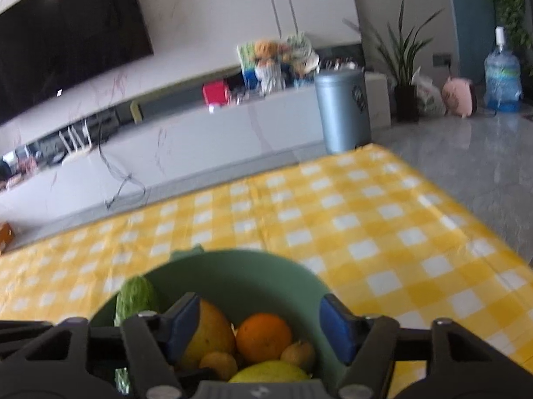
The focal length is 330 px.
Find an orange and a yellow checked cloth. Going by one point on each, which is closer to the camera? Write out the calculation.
Orange: at (264, 335), depth ≈ 24.0 cm
Yellow checked cloth: at (392, 246), depth ≈ 34.2 cm
Depths: 24.0 < 34.2
Answer: orange
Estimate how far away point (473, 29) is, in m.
1.676
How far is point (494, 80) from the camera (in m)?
1.617
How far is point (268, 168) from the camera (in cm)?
160.8
